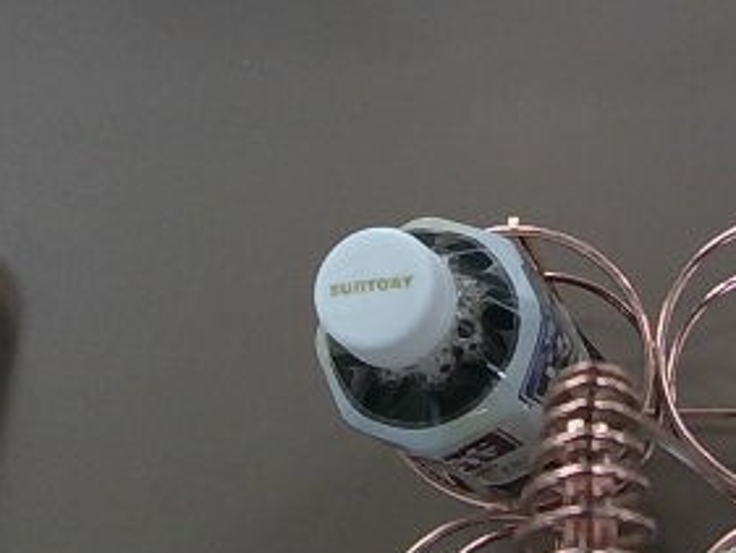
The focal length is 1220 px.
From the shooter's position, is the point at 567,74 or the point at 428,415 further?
the point at 567,74

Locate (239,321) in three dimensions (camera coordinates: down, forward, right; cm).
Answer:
(1.8, 52.3, -5.3)

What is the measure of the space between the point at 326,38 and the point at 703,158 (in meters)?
0.176

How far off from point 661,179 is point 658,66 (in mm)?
51

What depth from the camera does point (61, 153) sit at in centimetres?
55.8

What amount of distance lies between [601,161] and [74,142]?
0.234 m

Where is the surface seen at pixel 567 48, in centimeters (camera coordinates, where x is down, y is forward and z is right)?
(-9.9, 52.1, 8.6)

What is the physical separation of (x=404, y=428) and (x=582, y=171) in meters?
0.197

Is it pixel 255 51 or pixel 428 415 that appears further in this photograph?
pixel 255 51

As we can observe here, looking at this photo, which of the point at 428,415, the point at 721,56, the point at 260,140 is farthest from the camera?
the point at 260,140

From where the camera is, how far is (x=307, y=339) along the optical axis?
515 mm

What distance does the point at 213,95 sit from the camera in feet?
1.804

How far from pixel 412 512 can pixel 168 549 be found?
0.324 ft

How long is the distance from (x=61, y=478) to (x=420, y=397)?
0.760 ft

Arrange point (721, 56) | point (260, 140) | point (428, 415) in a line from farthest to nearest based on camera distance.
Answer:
1. point (260, 140)
2. point (721, 56)
3. point (428, 415)

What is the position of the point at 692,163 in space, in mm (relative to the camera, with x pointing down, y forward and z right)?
(-47, 497, 135)

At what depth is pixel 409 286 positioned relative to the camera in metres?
0.327

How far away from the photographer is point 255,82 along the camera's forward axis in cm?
54.7

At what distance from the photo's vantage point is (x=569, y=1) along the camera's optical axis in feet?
1.723

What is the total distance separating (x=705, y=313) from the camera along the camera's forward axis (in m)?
0.483

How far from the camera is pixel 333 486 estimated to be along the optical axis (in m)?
0.499

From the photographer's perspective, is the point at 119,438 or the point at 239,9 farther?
the point at 239,9

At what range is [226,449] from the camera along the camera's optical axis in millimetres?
511
